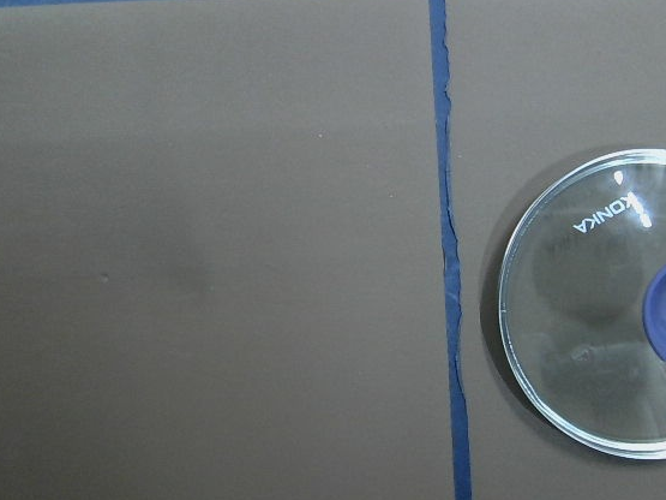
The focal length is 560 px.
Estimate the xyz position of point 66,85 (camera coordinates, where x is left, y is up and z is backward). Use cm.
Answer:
(15.0, 9.3, -31.6)

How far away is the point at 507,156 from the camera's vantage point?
321 millimetres

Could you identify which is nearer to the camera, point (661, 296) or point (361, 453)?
point (661, 296)

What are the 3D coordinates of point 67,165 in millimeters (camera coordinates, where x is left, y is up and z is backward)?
(150, 48, -315)

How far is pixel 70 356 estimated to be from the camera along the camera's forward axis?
314mm

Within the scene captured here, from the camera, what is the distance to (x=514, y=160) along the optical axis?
0.321m

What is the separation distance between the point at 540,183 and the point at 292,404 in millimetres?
190

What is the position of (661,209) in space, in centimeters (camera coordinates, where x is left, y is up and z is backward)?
(-18.8, 2.3, -31.9)

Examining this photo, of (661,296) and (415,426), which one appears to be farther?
(415,426)

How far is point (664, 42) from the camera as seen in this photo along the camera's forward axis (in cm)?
32.4

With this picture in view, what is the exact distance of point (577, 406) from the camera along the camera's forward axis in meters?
0.316

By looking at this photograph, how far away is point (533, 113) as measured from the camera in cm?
32.1

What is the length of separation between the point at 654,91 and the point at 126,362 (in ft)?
1.113

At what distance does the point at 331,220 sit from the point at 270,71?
9.1 centimetres

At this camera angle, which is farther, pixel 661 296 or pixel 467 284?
pixel 467 284

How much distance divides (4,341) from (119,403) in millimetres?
73

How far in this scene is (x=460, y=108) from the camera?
320 millimetres

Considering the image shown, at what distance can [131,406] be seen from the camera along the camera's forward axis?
0.314 m

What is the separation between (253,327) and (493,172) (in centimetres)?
16.3

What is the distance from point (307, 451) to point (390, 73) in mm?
220

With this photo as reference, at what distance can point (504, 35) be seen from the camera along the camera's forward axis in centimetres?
32.2
